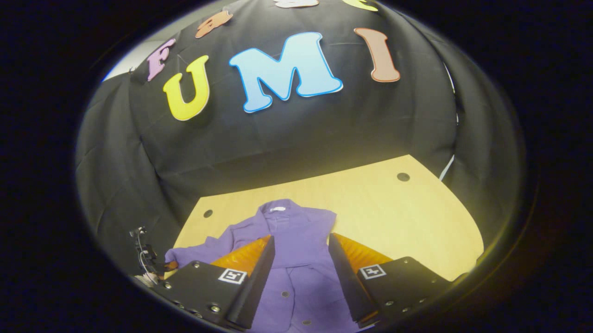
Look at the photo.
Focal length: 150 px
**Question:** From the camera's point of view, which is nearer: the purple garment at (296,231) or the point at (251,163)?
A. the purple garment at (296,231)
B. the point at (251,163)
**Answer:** A

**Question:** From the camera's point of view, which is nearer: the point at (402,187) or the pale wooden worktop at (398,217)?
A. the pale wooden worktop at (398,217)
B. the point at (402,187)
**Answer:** A

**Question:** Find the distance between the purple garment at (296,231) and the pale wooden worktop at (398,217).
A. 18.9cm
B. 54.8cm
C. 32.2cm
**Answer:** C

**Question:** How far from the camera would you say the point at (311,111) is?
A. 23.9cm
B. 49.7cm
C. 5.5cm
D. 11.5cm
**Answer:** B

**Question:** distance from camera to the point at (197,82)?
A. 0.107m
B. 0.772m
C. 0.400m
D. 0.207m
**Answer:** C

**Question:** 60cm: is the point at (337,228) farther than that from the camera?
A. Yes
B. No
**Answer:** B

